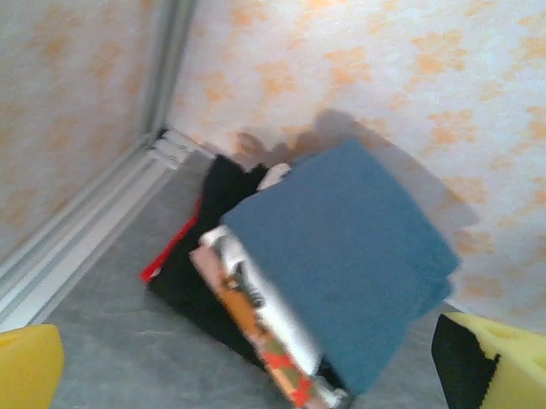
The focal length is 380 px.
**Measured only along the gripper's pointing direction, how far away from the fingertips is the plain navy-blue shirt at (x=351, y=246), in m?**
0.253 m.

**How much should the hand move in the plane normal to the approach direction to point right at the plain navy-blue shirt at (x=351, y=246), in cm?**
10.7 cm right, then 14.1 cm down.

